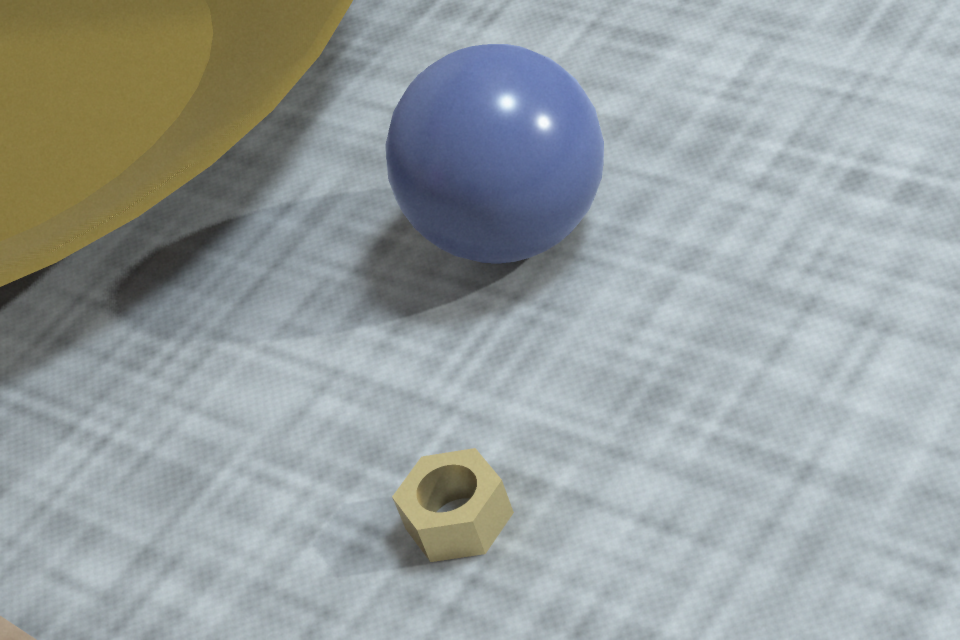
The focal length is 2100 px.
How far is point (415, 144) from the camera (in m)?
0.369
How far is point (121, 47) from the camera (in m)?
0.471
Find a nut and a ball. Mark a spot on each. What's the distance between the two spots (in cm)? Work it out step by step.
Nut: at (448, 486), depth ≈ 34.8 cm
Ball: at (494, 153), depth ≈ 36.3 cm
Offset across the image ≈ 5.7 cm
Depth offset = 36.3 − 34.8 = 1.5 cm
Straight-line distance = √(offset across the image² + depth offset²) = √(5.7² + 1.5²) = 5.9 cm
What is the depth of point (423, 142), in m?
0.367
